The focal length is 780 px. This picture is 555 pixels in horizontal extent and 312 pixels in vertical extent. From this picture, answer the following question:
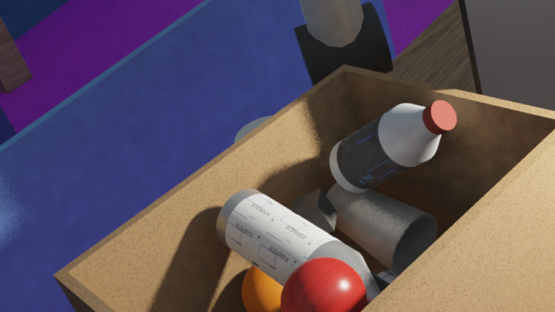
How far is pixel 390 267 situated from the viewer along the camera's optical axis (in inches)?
31.54

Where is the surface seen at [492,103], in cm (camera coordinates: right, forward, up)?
(20.5, 73.8, 5.0)

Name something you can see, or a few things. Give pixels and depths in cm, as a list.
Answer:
- block (316,210): 81.0 cm
- cup (383,226): 80.2 cm
- bottle (281,239): 72.1 cm

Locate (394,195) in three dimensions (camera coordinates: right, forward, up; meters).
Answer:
(0.144, 0.958, -0.049)

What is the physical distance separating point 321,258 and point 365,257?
0.316 m

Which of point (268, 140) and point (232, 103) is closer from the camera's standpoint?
point (268, 140)

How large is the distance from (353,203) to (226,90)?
0.698 m

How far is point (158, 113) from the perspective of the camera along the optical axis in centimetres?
137.5

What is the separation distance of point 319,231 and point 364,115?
0.226m

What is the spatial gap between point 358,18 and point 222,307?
0.397 m

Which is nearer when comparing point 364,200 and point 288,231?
point 288,231

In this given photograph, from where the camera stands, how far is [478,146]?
0.786 m

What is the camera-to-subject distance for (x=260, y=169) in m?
0.843

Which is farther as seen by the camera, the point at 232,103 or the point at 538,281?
the point at 232,103

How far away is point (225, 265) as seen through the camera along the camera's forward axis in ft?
2.771

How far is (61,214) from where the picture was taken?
1256 millimetres

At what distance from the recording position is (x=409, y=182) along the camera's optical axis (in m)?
0.917

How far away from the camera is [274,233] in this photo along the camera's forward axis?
72.9 centimetres
